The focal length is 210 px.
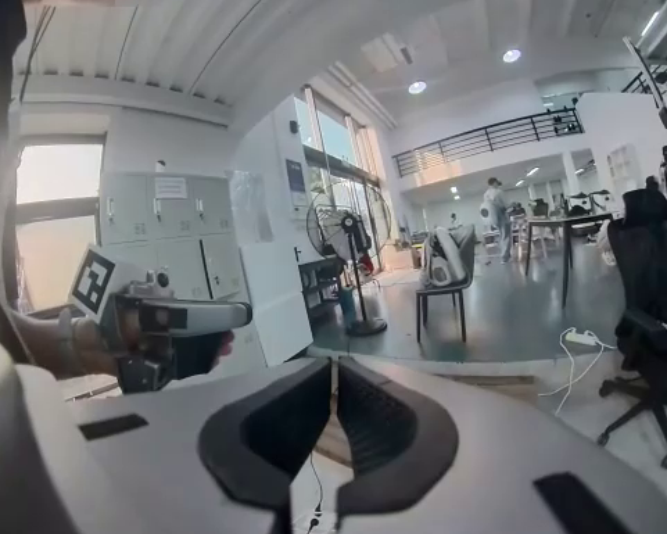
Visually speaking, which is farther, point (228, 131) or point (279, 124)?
point (279, 124)

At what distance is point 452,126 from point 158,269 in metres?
6.964

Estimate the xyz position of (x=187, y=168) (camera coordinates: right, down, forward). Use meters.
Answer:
(-1.269, -0.838, 1.497)

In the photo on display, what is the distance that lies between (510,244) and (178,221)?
4.442m

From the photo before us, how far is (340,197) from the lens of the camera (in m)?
3.767

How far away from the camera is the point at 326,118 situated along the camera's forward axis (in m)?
4.030

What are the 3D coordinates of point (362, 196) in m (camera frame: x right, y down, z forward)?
(0.646, -1.574, 4.470)

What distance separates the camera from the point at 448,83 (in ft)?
12.955

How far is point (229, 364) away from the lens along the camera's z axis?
4.487ft

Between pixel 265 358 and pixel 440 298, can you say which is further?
pixel 440 298

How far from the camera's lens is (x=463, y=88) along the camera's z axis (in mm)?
3998

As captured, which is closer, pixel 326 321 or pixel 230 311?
pixel 230 311

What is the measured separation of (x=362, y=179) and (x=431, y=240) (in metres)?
3.777

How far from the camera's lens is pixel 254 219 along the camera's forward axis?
184.1 cm

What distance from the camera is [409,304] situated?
2372 mm

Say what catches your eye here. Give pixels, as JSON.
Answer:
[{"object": "black office chair", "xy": [659, 311]}]

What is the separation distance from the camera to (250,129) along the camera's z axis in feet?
6.354

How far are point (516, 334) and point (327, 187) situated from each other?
3.221 m
